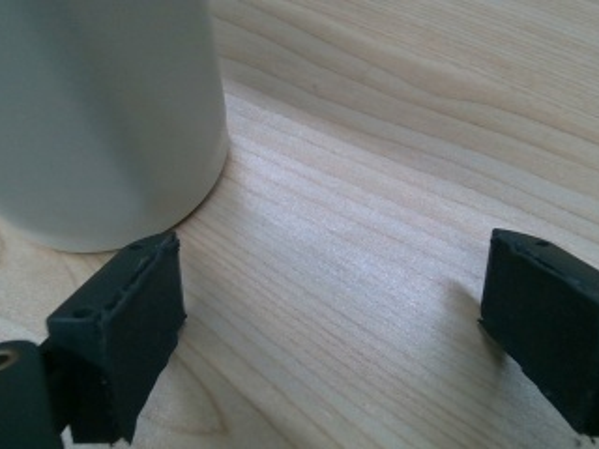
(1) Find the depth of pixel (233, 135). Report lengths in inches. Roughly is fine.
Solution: 5
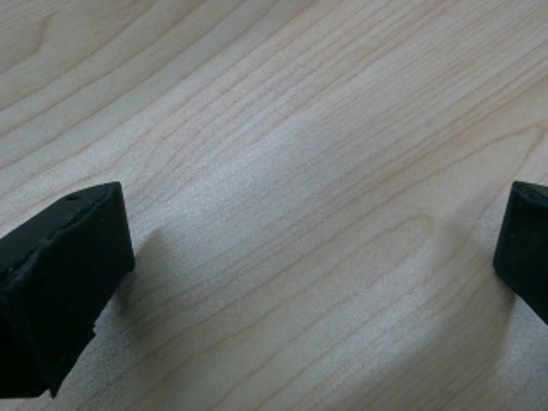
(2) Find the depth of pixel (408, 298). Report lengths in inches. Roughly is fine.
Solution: 4
